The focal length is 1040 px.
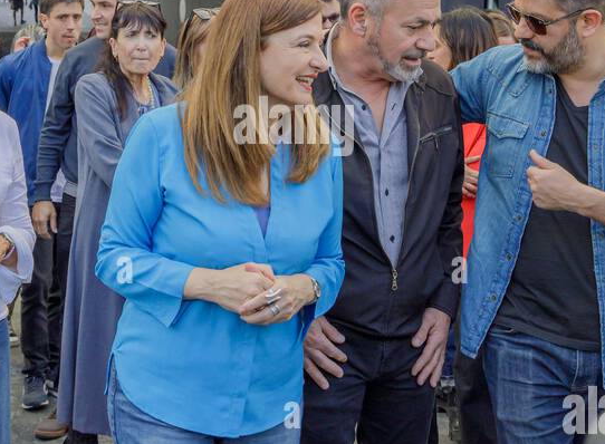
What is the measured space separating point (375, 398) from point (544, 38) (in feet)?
4.02

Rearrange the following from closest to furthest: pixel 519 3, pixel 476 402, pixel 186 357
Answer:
pixel 186 357 → pixel 519 3 → pixel 476 402

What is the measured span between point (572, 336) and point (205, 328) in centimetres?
115

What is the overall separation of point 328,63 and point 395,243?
23.3 inches

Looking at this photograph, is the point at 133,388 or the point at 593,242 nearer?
the point at 133,388

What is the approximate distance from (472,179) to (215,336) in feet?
7.23

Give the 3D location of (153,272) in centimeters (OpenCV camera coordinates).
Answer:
(-37, 12, 257)

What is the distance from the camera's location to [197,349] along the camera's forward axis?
261 centimetres

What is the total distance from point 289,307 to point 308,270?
21 centimetres

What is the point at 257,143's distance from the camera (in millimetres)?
2667

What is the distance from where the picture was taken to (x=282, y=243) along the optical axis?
2694mm

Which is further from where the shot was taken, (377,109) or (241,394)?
(377,109)

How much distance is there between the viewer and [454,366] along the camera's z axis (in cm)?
490

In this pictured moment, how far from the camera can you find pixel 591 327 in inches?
122

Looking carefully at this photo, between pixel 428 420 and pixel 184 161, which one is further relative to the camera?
pixel 428 420

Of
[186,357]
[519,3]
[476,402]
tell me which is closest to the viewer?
[186,357]

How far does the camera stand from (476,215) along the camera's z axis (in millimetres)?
3321

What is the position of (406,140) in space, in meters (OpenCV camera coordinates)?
(0.32, -0.26, 3.22)

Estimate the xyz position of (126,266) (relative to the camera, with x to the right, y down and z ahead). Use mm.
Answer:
(-440, 110, 2601)

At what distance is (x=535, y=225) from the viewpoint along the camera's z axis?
125 inches

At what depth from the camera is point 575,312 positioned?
3113 millimetres

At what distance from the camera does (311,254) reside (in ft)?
9.13

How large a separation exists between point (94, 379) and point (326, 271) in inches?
78.9
